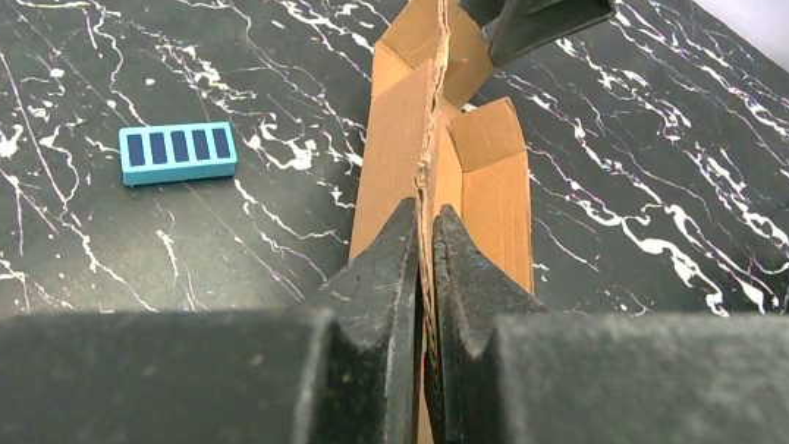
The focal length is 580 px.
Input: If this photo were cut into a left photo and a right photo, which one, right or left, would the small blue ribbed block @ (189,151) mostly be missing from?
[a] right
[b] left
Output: [a] right
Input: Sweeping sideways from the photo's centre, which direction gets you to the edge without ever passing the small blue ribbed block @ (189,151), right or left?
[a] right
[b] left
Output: [a] right
